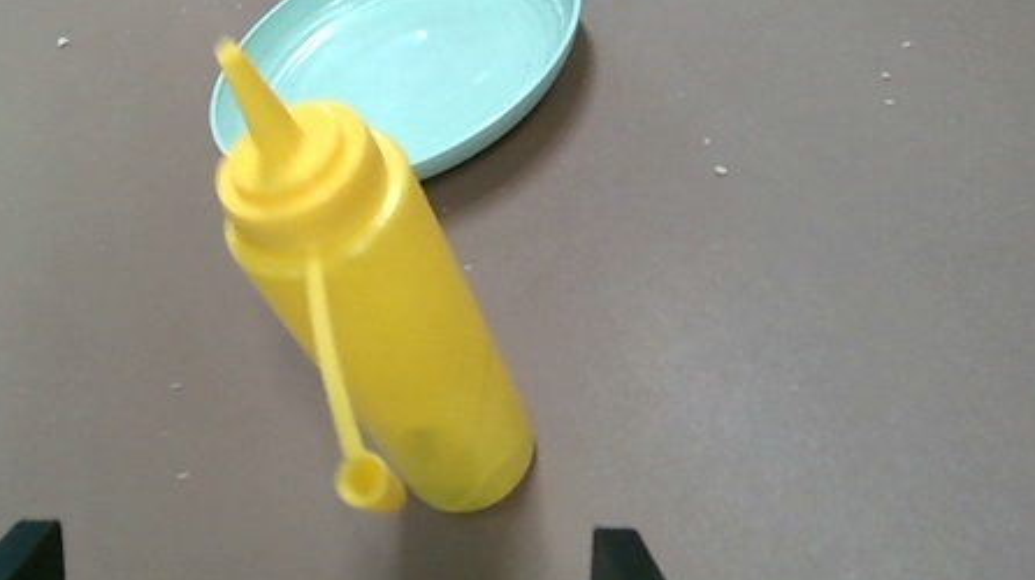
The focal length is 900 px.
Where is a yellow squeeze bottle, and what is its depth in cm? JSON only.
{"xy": [335, 237], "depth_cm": 19.1}
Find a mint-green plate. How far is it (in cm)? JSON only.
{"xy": [439, 31], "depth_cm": 47.9}
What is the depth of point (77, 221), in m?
0.493
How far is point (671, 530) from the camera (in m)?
0.267
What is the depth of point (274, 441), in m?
0.342
